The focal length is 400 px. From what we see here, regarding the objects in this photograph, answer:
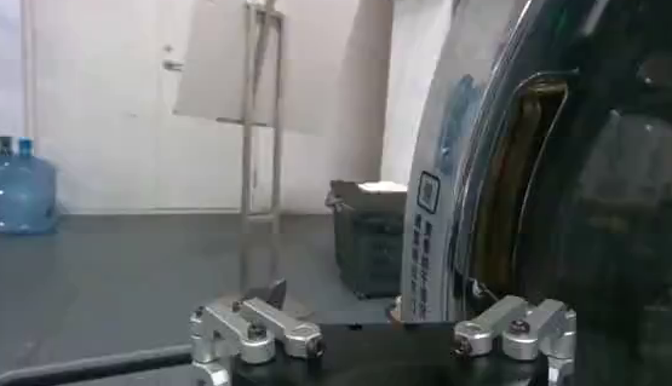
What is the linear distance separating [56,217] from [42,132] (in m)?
0.75

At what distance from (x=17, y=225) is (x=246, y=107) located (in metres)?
1.72

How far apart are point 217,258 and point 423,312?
205.1 centimetres

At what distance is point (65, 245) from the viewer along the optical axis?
87.01 inches

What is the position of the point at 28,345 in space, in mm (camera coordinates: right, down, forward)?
(-915, 454, 1215)

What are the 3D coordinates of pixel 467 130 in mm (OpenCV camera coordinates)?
(65, -31, 190)

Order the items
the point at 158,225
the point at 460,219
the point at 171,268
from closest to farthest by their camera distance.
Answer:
the point at 460,219, the point at 171,268, the point at 158,225

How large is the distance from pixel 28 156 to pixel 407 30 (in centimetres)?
224.6

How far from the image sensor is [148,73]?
118.25 inches

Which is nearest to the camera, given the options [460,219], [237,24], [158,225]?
[460,219]

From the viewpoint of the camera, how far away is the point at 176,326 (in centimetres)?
138.6

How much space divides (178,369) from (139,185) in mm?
2663

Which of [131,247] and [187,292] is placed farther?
[131,247]

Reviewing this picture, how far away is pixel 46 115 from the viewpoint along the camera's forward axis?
278.7cm

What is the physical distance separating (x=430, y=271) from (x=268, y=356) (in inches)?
4.55

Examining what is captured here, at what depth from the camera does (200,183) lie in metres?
3.20

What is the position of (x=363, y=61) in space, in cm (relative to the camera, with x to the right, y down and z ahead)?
(23.9, -110.9, 330.2)

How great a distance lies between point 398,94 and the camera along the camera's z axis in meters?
2.08

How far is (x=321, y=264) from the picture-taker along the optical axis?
2025 mm

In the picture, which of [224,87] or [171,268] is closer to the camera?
[224,87]

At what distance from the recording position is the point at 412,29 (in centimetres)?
195.9

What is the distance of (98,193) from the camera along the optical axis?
2.95 m

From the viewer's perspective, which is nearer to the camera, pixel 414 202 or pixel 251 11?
pixel 414 202
